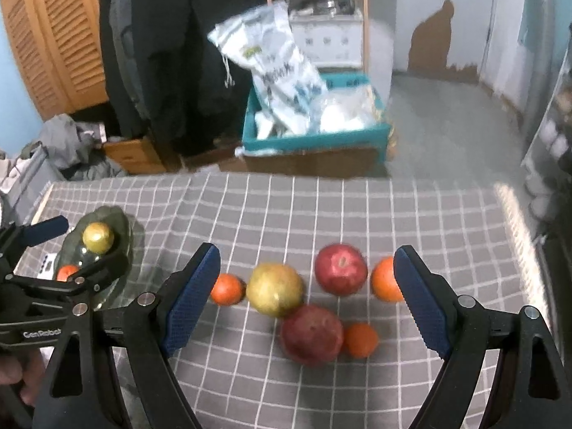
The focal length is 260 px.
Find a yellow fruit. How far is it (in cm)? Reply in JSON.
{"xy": [274, 292], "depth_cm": 27.3}
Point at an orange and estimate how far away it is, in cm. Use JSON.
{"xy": [384, 286], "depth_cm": 28.6}
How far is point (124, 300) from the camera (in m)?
0.307
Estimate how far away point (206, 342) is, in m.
0.274
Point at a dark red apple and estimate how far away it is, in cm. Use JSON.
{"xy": [341, 269], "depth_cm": 29.6}
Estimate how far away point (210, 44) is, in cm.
56.6
